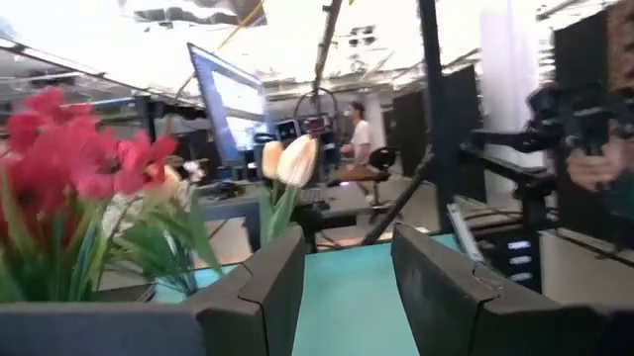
What left-right shift would put the TCP in line with the rosebud at pixel <298, 158>? (in millimetres) Write numbers in words.
left thirty millimetres
Looking down the gripper's axis, how far ahead of the tips is the rosebud at pixel <298, 158>? (in millimetres) Write numbers in words.
one hundred eighty millimetres
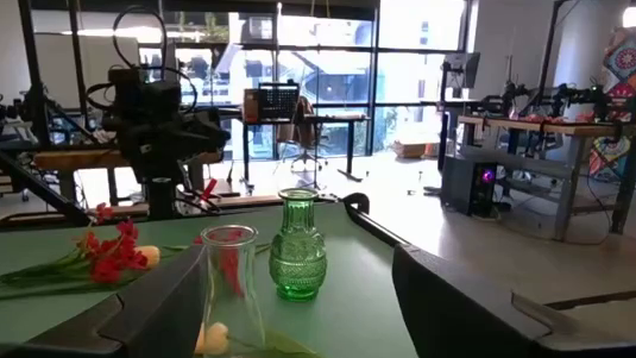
Looking down the gripper's axis, how far ahead of the tips is the green vase at pixel <297, 250>? (in millimetres) Write numbers in words.
three hundred eleven millimetres
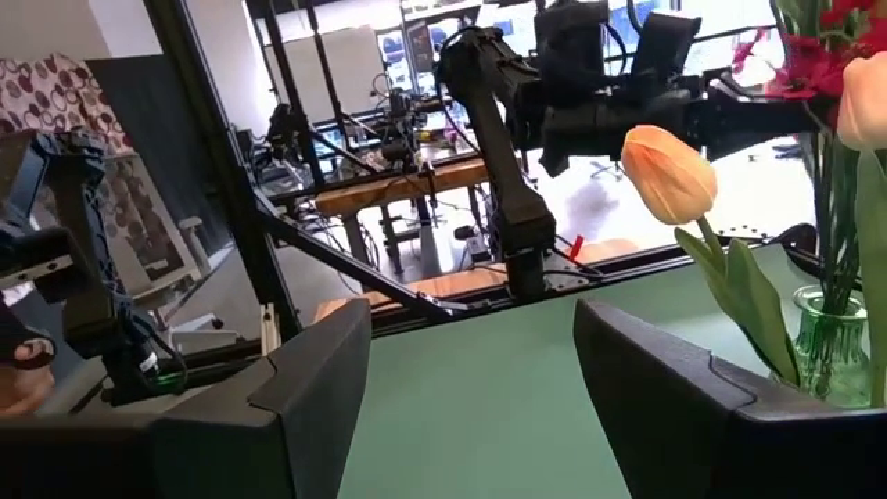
Looking down the gripper's axis, how far ahead of the tips is the leaf at pixel <756, 300>? (in millimetres) Write numbers in words.
seventy-eight millimetres
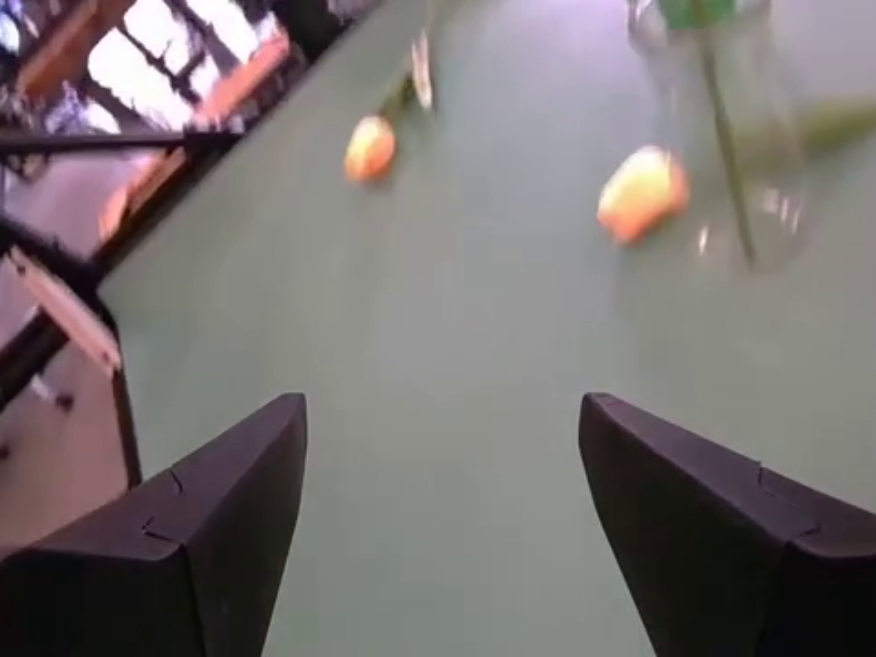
Looking down the gripper's axis, how far ahead of the tips is the stem at pixel <727, 146>? (in millimetres) Write numbers in words.
one hundred fifty-eight millimetres
